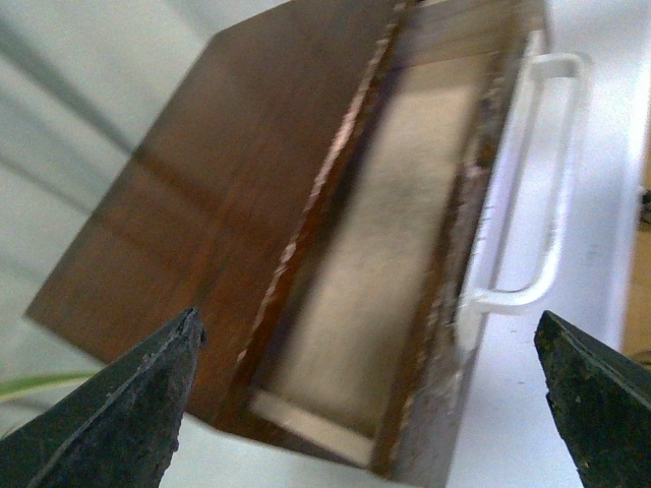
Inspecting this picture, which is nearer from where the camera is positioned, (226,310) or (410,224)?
(226,310)

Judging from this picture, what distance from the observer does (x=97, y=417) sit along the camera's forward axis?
0.07 m

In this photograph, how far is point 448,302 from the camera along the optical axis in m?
0.18

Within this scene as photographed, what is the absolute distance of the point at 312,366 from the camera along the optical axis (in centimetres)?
21.8

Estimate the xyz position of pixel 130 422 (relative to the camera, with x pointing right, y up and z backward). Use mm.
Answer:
(-34, -31, -71)

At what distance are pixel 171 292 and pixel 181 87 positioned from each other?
0.992 feet

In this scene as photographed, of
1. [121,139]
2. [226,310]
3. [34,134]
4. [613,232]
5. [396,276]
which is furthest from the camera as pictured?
[121,139]

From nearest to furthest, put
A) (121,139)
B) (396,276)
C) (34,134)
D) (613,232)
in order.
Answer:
(396,276)
(613,232)
(34,134)
(121,139)

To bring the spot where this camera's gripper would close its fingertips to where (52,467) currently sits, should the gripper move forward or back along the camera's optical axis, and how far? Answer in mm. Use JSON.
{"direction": "back", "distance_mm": 46}

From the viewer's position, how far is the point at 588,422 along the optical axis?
80 millimetres

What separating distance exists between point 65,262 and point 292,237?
0.28 m

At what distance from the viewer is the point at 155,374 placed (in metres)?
0.08

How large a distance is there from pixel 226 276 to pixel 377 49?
173 millimetres

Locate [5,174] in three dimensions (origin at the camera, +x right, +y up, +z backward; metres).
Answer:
(-0.322, 0.076, -0.404)

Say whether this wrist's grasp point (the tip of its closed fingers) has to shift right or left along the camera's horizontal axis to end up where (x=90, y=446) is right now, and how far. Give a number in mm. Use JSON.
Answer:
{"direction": "left", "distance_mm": 46}

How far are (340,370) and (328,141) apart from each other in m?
0.13

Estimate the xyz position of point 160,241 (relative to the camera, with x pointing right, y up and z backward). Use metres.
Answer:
(-0.116, 0.006, -0.285)

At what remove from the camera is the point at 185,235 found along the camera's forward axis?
26.7 cm

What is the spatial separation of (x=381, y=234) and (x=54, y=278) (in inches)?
12.32

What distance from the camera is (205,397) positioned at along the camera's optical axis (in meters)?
0.17

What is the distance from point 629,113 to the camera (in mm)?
367

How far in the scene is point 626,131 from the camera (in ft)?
1.18

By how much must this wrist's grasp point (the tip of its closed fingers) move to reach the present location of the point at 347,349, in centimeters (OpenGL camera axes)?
(0.1, -3.5, -11.6)

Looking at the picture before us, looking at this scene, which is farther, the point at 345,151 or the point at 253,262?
the point at 345,151

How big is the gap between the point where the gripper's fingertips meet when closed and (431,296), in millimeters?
78

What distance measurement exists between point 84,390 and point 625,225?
38.2cm

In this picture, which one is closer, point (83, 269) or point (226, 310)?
point (226, 310)
